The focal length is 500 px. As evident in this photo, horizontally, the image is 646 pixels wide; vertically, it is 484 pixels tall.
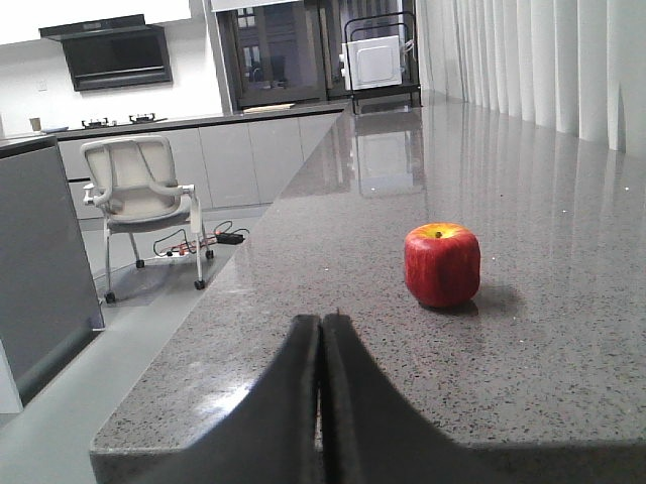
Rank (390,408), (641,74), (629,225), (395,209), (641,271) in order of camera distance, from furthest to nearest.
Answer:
(641,74) → (395,209) → (629,225) → (641,271) → (390,408)

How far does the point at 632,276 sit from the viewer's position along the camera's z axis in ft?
1.459

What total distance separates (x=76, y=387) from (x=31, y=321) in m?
0.315

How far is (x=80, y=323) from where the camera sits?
229.0 centimetres

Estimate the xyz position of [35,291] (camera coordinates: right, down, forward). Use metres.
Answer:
(-1.141, 0.262, 2.008)

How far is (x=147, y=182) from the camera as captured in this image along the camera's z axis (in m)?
2.614

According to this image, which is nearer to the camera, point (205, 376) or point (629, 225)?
point (205, 376)

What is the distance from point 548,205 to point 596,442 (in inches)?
18.75

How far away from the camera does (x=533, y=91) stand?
1480 mm

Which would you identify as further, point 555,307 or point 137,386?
point 555,307

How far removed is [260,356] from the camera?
0.390 meters

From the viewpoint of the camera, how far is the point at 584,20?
3.427ft

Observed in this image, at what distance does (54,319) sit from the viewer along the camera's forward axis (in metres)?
2.109

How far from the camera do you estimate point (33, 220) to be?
6.662ft

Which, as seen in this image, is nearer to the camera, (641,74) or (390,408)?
(390,408)

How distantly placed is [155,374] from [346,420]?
344 mm

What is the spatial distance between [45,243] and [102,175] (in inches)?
22.54

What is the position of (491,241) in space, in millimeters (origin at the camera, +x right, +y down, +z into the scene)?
(194, 17, 574)

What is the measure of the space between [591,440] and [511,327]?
127 millimetres

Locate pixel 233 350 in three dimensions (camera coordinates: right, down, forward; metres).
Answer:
(-0.071, 0.100, 0.404)

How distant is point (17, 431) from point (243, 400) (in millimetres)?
2072

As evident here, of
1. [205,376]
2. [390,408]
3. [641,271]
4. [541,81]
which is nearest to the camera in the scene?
[390,408]

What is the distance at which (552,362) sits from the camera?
13.17 inches
